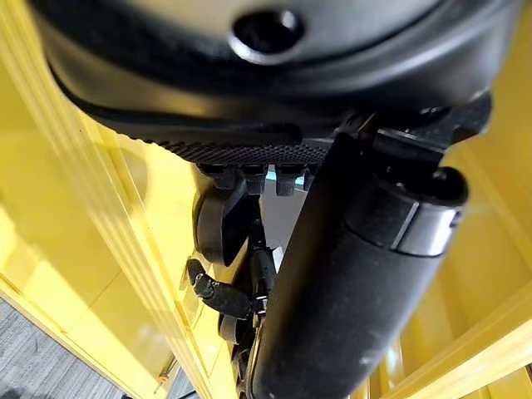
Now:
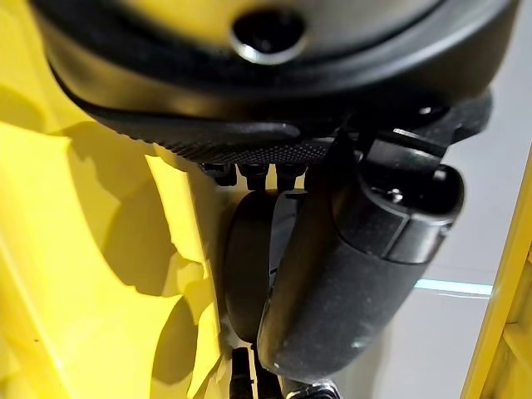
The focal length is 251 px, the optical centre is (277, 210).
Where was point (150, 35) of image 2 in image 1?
on the gripper
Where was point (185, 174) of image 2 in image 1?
hidden
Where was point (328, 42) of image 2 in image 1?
on the gripper
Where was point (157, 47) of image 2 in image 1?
on the gripper
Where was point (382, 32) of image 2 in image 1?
on the gripper
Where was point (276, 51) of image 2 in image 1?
on the gripper
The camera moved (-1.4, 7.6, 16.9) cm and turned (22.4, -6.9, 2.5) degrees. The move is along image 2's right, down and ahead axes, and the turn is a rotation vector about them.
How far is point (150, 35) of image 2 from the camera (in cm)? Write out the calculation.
Same point in image 1: it moves with the camera, so can't triangulate
Depth by eye ≈ 4.6 cm
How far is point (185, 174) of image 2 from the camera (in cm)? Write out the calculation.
Same point in image 1: hidden, so can't triangulate
Depth by eye ≈ 14.1 cm
